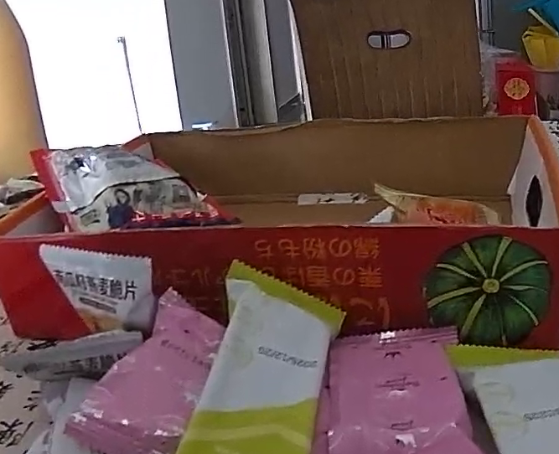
### depth of the spot at pixel column 416, row 296
[m] Answer in JSON.
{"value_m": 0.28}

### Does the spot at pixel column 274, row 39 fall at a range of less than 2.4m from the camera? Answer in JSON.
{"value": false}

### is the spot at pixel column 270, row 78 closer than 3m to the camera
Answer in JSON.
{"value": false}

